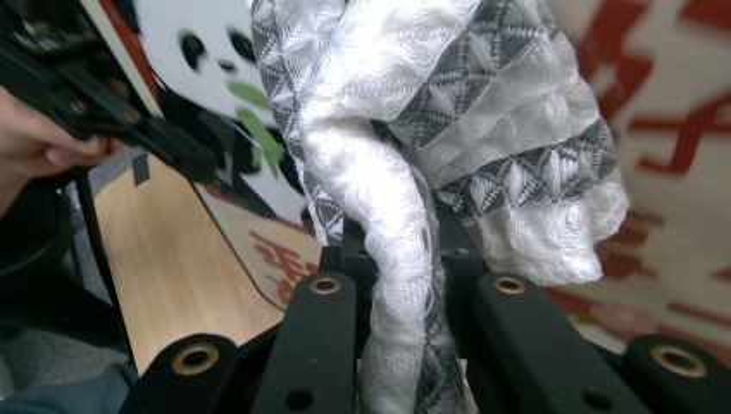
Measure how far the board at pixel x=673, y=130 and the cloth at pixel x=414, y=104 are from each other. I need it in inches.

approximately 2.8 inches

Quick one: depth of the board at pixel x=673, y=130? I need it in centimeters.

approximately 9.3 centimeters

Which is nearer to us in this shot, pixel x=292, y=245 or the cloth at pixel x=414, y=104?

the cloth at pixel x=414, y=104

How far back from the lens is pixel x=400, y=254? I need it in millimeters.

approximately 72 millimeters

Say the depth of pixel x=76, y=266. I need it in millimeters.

approximately 1234 millimeters

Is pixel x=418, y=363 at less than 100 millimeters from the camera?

yes

